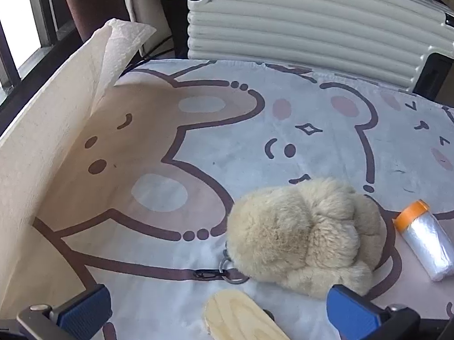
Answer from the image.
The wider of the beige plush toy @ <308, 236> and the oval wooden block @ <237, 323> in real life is the beige plush toy.
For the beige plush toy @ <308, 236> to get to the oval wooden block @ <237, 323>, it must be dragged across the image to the left.
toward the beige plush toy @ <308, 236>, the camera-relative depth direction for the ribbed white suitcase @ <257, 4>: closer
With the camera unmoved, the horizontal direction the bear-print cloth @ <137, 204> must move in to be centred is right.
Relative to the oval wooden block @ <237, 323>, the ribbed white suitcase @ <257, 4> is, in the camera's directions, 5 centimeters right, 41 centimeters up and 18 centimeters forward.
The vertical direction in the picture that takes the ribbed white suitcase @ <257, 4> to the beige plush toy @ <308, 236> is down.
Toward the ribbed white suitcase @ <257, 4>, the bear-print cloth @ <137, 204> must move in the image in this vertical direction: up.
